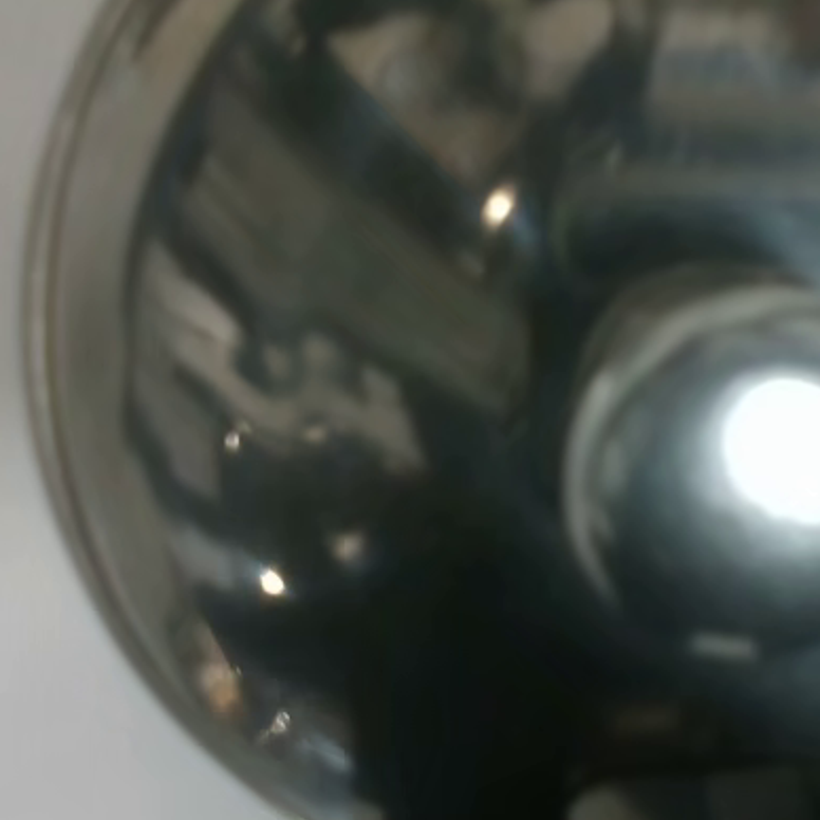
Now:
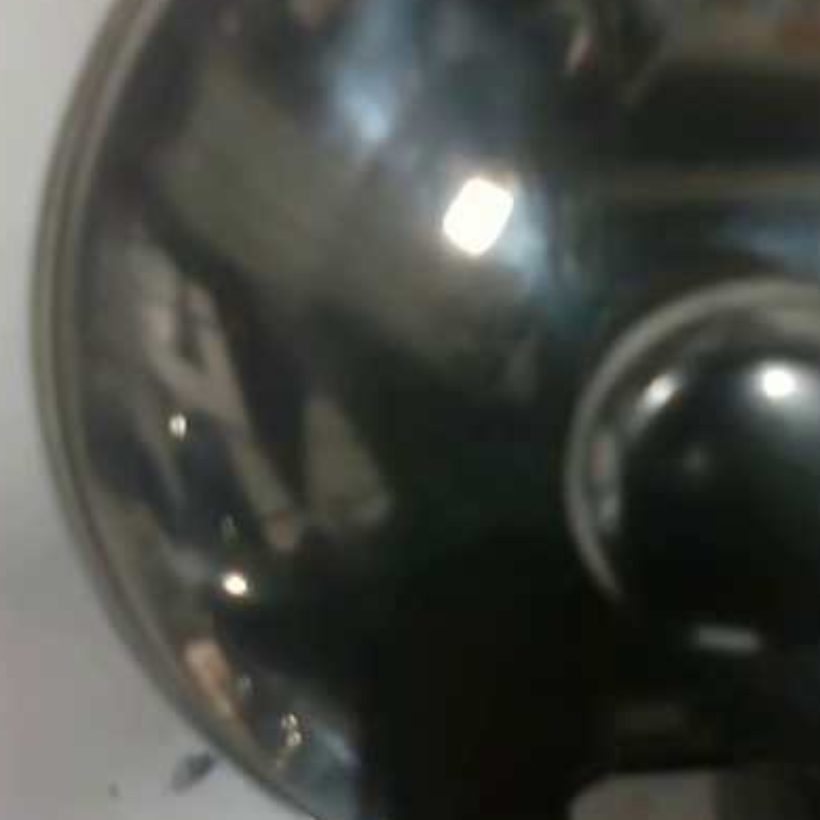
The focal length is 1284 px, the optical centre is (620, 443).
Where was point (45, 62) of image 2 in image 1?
out of view
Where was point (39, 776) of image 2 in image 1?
out of view
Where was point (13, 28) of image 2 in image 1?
out of view
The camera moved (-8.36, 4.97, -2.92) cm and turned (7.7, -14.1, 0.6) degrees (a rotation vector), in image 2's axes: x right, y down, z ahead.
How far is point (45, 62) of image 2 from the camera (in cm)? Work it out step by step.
Match in image 1: out of view, so can't triangulate
Estimated depth ~ 16.9 cm
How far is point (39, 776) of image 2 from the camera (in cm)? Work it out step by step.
Match in image 1: out of view, so can't triangulate
Estimated depth ~ 23.6 cm
